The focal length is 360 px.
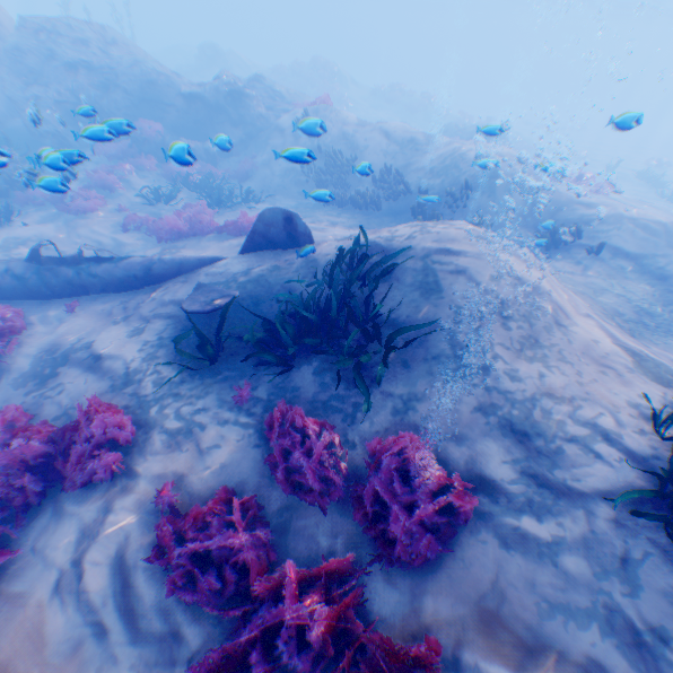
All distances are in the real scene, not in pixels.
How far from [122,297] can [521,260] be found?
29.0 ft

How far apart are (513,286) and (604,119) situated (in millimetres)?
76541

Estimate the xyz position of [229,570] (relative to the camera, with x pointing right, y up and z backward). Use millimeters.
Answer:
(-1064, -2340, -3617)

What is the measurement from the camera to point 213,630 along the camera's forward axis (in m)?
3.51

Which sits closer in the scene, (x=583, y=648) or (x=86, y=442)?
(x=583, y=648)

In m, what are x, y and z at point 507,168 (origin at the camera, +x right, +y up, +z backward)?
(6.14, 6.01, -12.88)

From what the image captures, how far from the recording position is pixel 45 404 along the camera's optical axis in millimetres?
6205

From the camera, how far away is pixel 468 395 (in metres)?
4.91

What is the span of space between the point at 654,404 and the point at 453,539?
3.31 meters

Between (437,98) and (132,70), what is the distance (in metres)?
57.5

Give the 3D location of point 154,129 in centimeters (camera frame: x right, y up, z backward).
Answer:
(-851, 967, -1705)

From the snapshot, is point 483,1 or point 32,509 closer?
point 32,509

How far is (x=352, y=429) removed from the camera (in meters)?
4.91

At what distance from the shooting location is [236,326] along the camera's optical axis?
6.04 m

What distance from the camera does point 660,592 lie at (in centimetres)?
330

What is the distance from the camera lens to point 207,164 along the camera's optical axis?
18.4 m

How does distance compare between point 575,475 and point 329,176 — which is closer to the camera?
point 575,475

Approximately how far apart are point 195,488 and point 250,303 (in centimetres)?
360

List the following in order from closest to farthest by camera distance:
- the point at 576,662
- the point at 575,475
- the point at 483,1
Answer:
1. the point at 576,662
2. the point at 575,475
3. the point at 483,1

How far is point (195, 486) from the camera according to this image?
15.1ft

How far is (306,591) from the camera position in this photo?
377cm

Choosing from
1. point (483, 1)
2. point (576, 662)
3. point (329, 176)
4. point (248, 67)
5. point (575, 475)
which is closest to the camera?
point (576, 662)

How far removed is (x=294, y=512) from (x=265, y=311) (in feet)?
12.1
